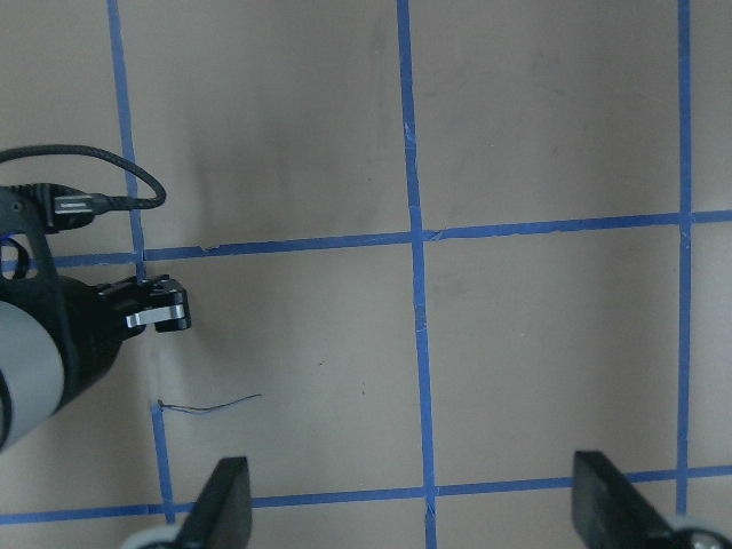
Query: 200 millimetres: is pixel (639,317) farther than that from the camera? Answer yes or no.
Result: Yes.
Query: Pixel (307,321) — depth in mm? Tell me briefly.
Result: From the lens, pixel (307,321) is about 478 millimetres away.
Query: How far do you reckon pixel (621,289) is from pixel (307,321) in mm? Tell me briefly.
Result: Straight-line distance, pixel (621,289) to pixel (307,321): 286 millimetres.
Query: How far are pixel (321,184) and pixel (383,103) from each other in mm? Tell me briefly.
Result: Between pixel (321,184) and pixel (383,103), the distance is 88 millimetres.
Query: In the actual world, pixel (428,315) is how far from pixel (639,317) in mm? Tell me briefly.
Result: The Euclidean distance from pixel (428,315) to pixel (639,317) measures 193 millimetres.
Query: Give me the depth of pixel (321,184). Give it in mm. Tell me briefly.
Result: From where the picture was taken, pixel (321,184) is about 463 millimetres away.
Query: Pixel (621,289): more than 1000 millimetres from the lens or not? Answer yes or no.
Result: No.
